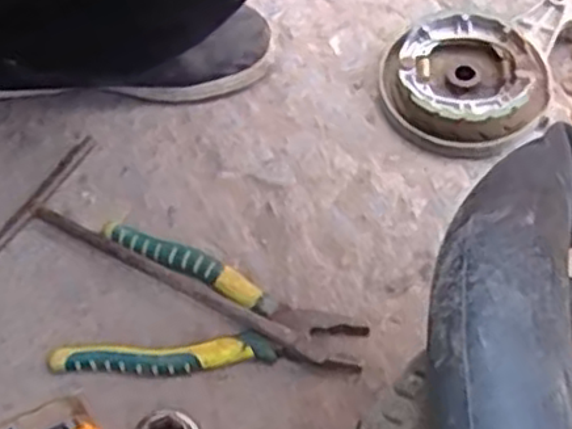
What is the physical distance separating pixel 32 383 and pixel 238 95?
0.263 m

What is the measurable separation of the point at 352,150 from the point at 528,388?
35.8 cm

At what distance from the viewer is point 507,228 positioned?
308 millimetres

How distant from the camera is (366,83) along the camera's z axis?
64.3 centimetres

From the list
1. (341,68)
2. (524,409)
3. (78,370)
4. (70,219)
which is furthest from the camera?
(341,68)

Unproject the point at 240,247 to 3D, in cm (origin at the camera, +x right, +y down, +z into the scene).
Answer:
(-3.1, 2.2, 57.0)

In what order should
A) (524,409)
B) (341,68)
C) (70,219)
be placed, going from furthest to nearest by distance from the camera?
(341,68) → (70,219) → (524,409)

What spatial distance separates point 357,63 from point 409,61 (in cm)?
5.4

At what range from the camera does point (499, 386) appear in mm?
269

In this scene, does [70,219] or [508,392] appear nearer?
[508,392]

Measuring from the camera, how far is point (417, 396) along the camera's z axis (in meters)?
0.325

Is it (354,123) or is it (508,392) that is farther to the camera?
(354,123)

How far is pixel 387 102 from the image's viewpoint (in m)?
0.619

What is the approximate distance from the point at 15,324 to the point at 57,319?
0.090 ft

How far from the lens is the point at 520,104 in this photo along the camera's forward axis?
0.586 meters

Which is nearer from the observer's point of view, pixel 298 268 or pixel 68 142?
pixel 298 268

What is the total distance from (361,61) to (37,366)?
33.7 cm

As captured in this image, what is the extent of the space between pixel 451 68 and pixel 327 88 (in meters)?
0.096

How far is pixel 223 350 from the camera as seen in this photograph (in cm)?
51.1

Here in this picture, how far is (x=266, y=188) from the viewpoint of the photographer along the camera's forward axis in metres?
0.595

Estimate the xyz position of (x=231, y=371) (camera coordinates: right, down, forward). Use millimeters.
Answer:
(-34, 98, 515)

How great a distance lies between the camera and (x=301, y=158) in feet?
1.996

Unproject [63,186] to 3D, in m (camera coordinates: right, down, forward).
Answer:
(-0.162, -0.020, 0.594)
